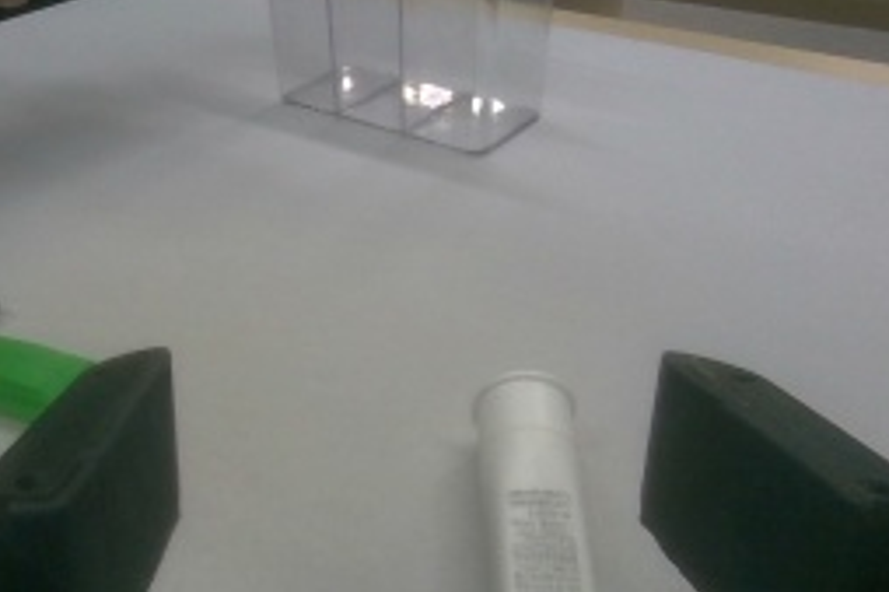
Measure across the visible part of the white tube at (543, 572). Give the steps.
Physical size: about 1.9 cm
Endpoints: (495, 577), (589, 568)
Apparent size = sqrt((589 - 495)^2 + (577 - 568)^2) = 94 px
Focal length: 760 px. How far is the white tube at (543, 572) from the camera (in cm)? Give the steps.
Depth = focal length * physical size / apparent size = 760 * 1.9 / 94 = 15.4 cm
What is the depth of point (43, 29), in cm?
51.7
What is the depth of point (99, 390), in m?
0.087
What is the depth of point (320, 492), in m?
0.202
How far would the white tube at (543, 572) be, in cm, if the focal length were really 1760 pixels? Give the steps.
Depth = focal length * physical size / apparent size = 1760 * 1.9 / 94 = 35.6 cm
